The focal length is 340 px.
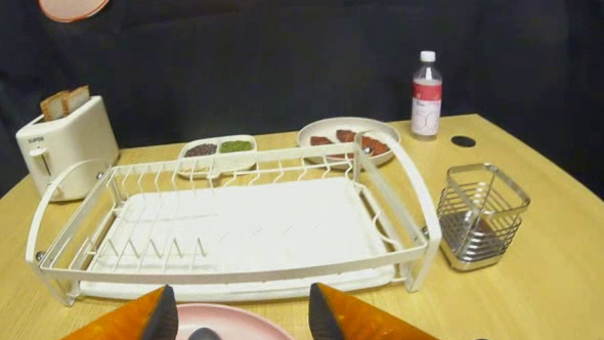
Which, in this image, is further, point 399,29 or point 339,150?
point 399,29

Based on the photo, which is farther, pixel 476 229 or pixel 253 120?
pixel 253 120

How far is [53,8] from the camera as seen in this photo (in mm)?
579

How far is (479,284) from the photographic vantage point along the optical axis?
11.97 inches

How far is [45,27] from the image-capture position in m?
0.60

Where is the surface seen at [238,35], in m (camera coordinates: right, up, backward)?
(-0.134, 0.346, -0.686)

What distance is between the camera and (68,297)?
11.27 inches

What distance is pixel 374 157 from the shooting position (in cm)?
55.1

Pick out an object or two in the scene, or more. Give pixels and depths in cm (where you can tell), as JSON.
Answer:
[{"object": "bottle", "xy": [425, 97], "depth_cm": 60.1}, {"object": "white dish rack", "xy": [234, 232], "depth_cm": 41.6}, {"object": "wire basket", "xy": [481, 215]}, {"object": "small divided dish", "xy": [217, 153]}, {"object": "white toaster", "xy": [67, 146], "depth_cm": 44.9}]

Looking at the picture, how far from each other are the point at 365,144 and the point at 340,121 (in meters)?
0.11

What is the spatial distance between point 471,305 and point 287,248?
226 millimetres

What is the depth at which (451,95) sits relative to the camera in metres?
0.81

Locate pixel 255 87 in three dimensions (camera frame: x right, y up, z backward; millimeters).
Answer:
(-105, 221, -756)

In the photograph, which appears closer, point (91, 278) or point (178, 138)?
point (91, 278)

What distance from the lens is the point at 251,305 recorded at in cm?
31.6

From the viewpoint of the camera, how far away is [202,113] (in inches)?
30.63

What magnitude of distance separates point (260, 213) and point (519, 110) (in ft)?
2.80

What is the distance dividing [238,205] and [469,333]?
0.36m
